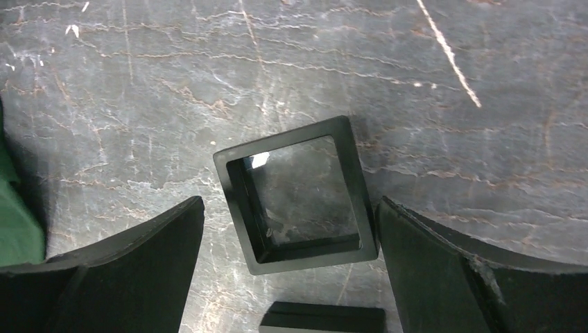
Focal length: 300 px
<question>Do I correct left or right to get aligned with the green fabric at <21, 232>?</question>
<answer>Left.</answer>
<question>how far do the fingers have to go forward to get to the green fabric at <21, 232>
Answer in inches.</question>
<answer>1.2 inches.</answer>
